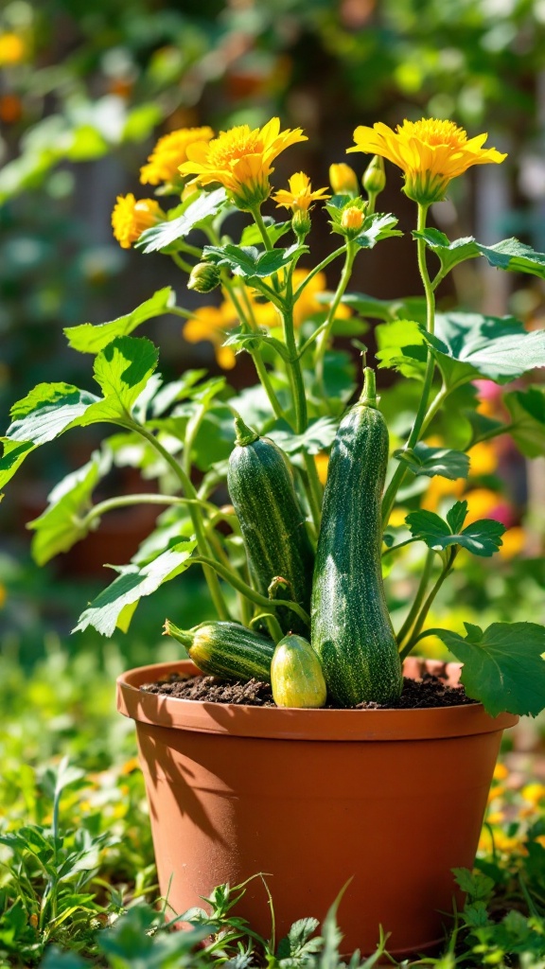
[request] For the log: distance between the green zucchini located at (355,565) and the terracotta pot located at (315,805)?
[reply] 17.4 cm
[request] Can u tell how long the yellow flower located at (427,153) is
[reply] 10.7 cm
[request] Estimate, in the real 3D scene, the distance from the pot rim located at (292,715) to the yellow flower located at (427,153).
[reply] 40.2 cm
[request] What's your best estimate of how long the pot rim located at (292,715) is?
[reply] 27.4 cm
